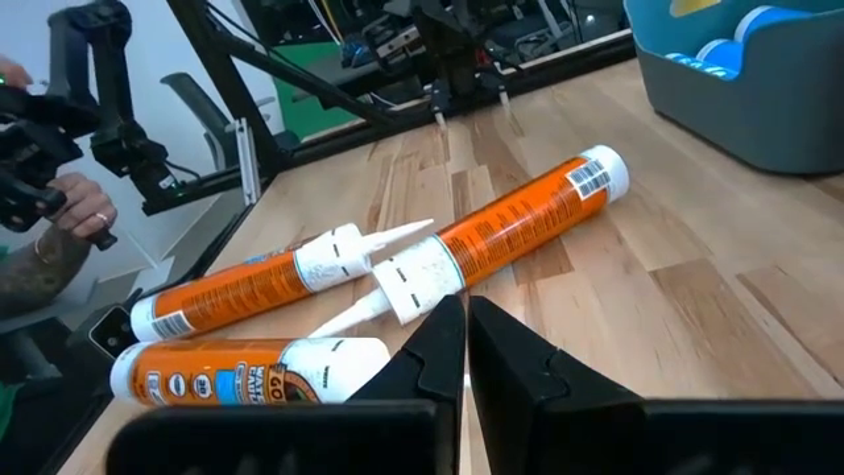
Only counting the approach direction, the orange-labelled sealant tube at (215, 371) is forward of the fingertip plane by 0.148 meters.
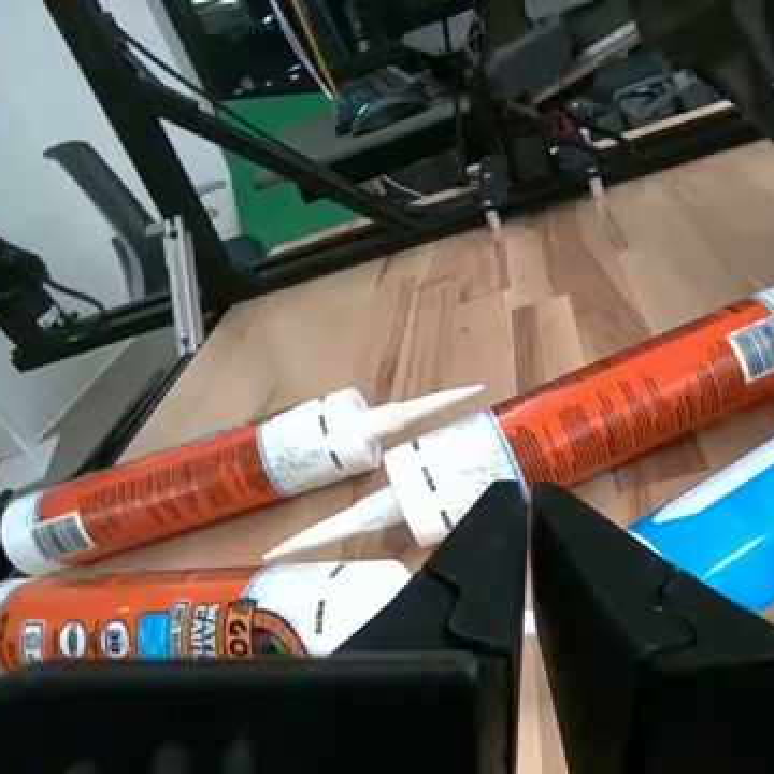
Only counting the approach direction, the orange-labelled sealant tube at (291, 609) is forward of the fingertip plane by 0.125 meters.
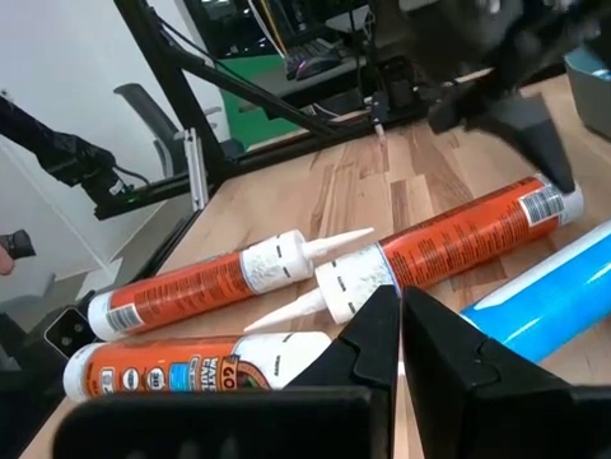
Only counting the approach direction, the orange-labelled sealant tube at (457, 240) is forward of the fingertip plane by 0.203 meters.
